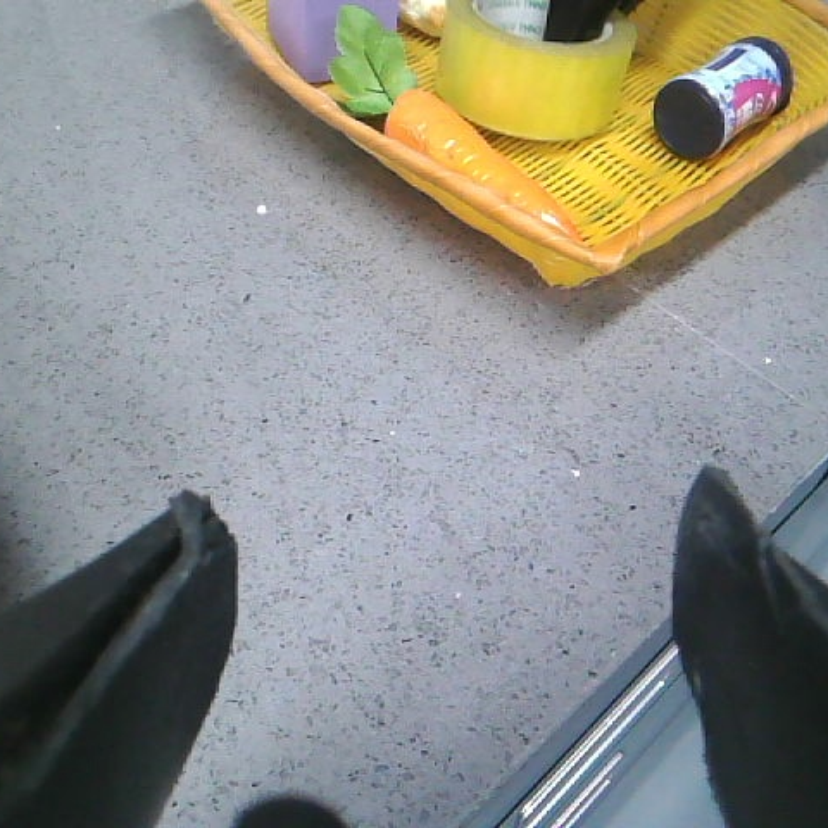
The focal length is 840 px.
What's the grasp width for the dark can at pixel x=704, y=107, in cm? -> 4.1
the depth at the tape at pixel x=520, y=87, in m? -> 0.465
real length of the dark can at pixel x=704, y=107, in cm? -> 8.6
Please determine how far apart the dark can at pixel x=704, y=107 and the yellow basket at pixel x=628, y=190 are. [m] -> 0.059
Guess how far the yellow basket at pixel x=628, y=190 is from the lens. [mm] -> 475
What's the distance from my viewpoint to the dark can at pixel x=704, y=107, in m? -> 0.465
